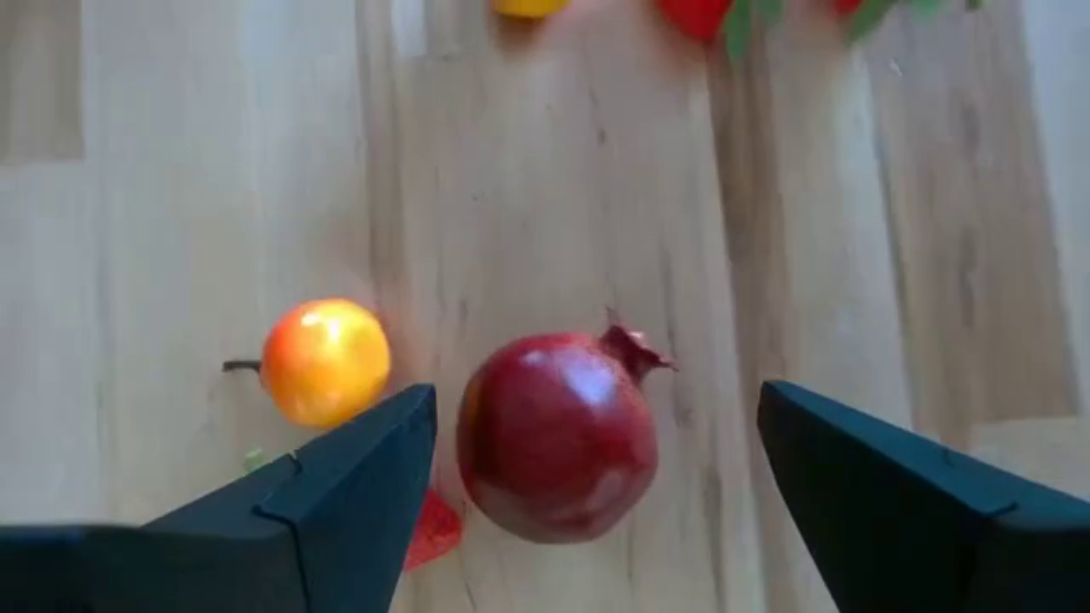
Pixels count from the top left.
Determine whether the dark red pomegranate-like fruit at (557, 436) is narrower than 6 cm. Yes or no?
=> yes
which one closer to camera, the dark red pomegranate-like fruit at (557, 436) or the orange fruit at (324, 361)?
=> dark red pomegranate-like fruit
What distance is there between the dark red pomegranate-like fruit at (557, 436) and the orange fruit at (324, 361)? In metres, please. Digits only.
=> 0.062
